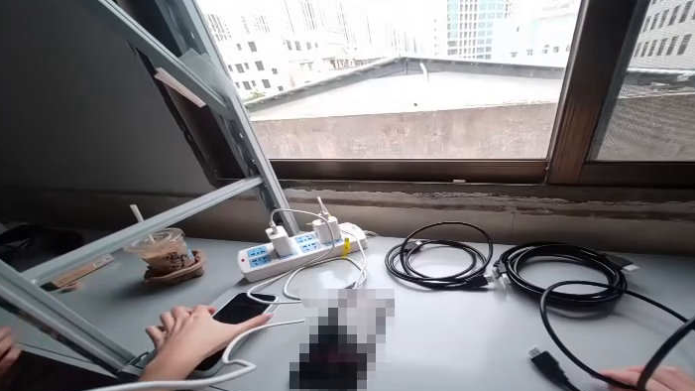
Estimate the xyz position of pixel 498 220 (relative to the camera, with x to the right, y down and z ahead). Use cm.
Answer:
(27.5, 5.9, 53.3)

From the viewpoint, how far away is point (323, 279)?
0.487m

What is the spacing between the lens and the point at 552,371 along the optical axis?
10.15 inches

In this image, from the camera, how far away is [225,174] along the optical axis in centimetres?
83.4

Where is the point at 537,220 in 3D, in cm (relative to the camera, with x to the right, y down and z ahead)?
(33.2, 5.6, 50.2)

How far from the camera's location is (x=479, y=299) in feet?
1.265

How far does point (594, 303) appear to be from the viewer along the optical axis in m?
0.329

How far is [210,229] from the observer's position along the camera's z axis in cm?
78.0

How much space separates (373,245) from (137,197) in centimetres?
75.2

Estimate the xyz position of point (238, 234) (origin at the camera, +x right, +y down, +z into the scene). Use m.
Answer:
(-0.257, 0.128, 0.777)

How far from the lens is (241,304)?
0.470 metres

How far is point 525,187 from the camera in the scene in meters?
0.501

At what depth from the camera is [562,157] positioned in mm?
455
